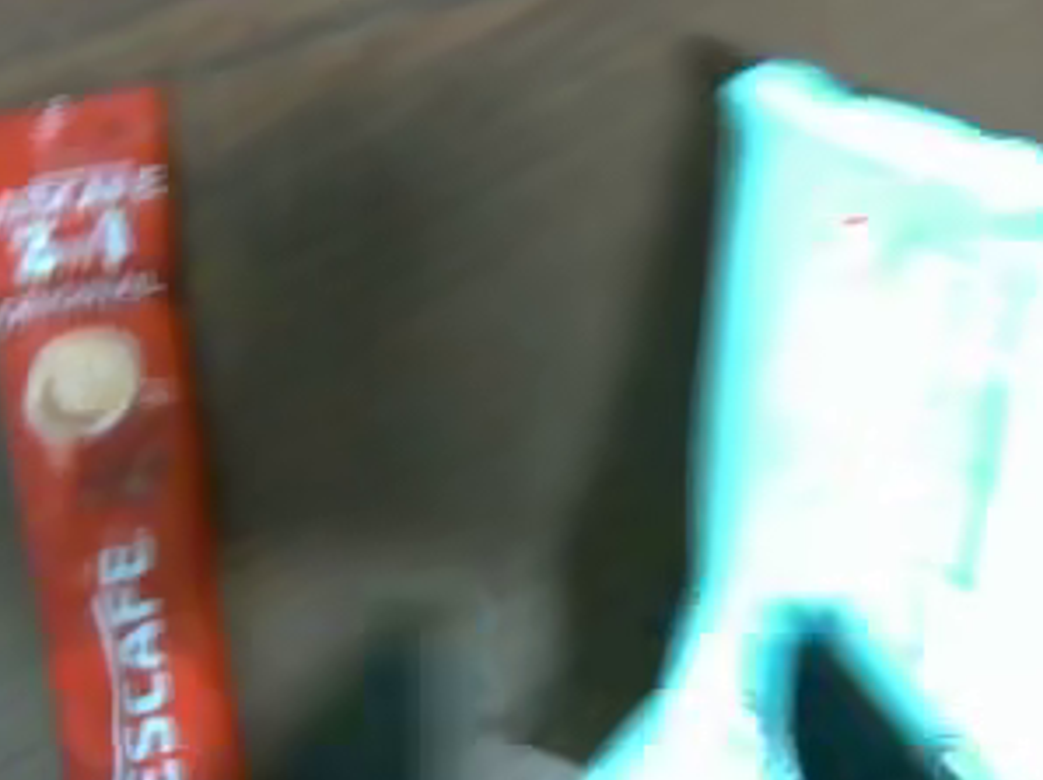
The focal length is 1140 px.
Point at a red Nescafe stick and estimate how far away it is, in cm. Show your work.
Location: (99, 484)
Endpoints: (19, 499), (206, 476)
Span in pixels = √((206 - 19)² + (499 - 476)²) = 188 px
True span ≈ 2.8 cm
Depth = focal length × true span / span in pixels = 1140 × 2.8 / 188 = 17.0 cm
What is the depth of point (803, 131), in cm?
17.2
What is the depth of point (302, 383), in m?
0.18
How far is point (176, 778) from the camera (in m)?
0.17
